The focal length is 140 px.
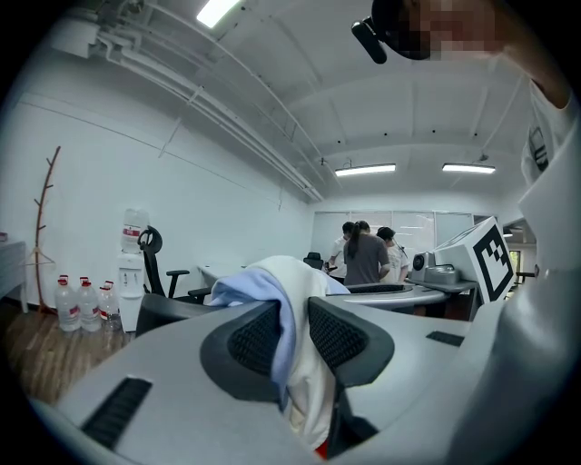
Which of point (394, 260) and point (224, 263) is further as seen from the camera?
point (224, 263)

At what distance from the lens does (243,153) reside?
7.244ft

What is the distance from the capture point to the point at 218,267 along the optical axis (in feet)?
6.011

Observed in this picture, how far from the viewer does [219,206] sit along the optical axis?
1.933m

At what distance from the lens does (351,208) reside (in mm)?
3468

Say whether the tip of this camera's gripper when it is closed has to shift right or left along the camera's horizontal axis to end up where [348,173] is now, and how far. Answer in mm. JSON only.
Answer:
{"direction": "right", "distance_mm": 1124}

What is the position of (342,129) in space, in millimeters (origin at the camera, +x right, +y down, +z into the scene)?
(1052, -2120, 2334)

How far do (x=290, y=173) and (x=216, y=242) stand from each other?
1951mm

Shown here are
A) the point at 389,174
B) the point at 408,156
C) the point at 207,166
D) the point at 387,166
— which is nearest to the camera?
the point at 207,166

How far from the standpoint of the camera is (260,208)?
103.77 inches

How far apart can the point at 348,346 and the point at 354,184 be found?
410.0cm

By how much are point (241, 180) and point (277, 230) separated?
1.313 metres

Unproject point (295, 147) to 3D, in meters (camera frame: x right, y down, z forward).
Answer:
(0.083, -1.740, 2.547)

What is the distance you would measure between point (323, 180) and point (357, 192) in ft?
3.311

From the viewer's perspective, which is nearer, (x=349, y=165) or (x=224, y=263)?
(x=224, y=263)

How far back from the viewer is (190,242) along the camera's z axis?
1.601 m

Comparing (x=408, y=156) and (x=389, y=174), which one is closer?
(x=408, y=156)

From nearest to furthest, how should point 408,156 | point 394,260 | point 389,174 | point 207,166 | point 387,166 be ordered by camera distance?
point 394,260, point 207,166, point 387,166, point 408,156, point 389,174

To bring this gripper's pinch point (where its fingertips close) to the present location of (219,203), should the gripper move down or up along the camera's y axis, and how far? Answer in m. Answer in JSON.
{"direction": "up", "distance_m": 0.488}

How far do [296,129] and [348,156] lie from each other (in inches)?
55.65

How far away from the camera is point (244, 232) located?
92.88 inches

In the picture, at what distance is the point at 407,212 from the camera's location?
271.1 centimetres

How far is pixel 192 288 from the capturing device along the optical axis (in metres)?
1.611

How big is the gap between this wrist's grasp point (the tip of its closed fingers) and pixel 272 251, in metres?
2.893

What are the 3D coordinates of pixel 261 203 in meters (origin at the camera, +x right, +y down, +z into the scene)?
(-0.589, -0.570, 2.669)

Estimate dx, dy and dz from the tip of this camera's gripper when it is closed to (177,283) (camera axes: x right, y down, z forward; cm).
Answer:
(-151.5, 62.9, 133.5)

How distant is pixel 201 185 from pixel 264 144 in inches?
44.79
